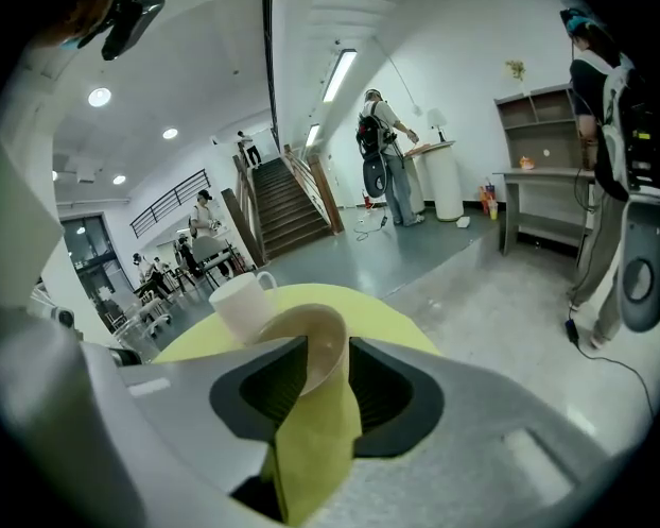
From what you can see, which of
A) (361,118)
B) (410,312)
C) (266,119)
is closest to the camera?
(410,312)

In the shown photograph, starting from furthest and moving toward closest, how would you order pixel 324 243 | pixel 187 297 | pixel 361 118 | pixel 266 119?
pixel 266 119
pixel 187 297
pixel 324 243
pixel 361 118

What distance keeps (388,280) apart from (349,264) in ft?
1.595

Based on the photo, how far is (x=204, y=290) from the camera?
2604 mm

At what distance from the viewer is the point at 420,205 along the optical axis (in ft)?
6.244

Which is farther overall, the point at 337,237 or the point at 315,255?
the point at 337,237

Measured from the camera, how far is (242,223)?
218.9 centimetres

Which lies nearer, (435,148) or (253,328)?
(253,328)

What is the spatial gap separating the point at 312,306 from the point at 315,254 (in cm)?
181.9

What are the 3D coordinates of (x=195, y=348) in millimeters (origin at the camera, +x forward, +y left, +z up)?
(263, 287, -186)

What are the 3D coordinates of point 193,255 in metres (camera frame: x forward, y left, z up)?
(1.624, 1.678, 0.091)

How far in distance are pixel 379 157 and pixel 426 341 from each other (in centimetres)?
185.9

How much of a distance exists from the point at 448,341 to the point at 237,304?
2.402ft

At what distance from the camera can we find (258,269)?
2387 millimetres

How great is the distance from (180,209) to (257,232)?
16.114 feet

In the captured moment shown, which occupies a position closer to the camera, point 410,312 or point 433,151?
point 410,312

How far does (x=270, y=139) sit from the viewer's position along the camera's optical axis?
5.610 metres

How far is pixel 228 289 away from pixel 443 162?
180.9cm

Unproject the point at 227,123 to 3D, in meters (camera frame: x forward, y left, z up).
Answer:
(4.153, 3.832, 5.212)

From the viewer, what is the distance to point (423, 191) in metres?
1.960

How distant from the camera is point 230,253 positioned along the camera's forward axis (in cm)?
200.4

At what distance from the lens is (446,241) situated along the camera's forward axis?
112.3 cm

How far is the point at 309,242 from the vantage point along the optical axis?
262.7 centimetres
